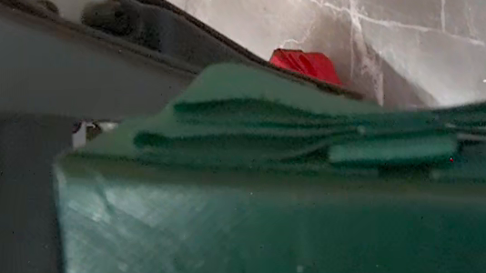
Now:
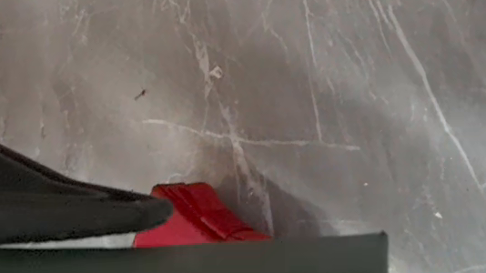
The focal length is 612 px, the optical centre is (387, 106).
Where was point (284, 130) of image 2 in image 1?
[407, 13]
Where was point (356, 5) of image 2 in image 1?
out of view
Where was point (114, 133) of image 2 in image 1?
out of view
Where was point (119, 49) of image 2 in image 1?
out of view
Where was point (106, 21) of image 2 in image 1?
out of view
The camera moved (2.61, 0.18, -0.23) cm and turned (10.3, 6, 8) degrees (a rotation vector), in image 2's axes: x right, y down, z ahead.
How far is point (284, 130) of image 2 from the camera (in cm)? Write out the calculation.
In image 1: (407, 13)
Lens distortion: small, but non-square pixels can throw off triangulation
Depth by eye ≈ 29.5 cm
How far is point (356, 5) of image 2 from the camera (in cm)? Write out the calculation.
In image 1: out of view, so can't triangulate
Depth by eye ≈ 27.8 cm
